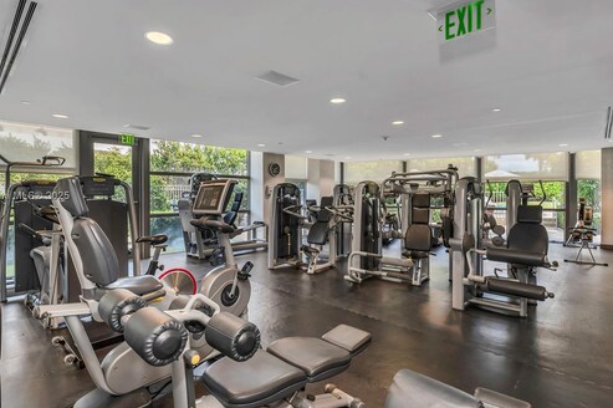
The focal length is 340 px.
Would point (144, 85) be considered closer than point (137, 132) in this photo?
Yes

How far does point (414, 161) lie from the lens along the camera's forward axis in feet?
37.5

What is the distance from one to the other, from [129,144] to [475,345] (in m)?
6.79

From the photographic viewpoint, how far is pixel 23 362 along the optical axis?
279 cm

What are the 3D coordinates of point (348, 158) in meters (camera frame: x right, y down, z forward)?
(1.32, -1.43, 10.56)

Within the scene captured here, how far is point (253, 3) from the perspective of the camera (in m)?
2.00

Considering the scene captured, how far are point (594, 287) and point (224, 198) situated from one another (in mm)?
5428

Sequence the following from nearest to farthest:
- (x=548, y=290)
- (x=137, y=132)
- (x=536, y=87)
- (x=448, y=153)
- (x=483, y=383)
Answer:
(x=483, y=383), (x=536, y=87), (x=548, y=290), (x=137, y=132), (x=448, y=153)

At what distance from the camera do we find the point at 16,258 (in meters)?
4.22

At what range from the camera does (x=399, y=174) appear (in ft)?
15.6

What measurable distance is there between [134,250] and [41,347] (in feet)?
3.59

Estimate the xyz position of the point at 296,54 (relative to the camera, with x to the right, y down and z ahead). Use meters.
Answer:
(-0.08, -1.22, 2.72)

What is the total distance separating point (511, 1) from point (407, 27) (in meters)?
0.61

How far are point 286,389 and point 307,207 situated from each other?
533cm

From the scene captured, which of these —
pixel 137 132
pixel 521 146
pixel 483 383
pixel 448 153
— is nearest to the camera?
pixel 483 383

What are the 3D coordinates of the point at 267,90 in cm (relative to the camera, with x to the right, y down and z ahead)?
(-42, -125, 368)

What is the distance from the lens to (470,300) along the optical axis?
4.12 metres

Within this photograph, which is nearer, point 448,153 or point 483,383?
point 483,383

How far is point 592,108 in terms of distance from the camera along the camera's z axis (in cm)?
443

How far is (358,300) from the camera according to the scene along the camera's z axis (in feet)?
14.6

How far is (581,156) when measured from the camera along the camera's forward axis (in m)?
8.89

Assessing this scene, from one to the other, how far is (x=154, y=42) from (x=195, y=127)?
3.17 m
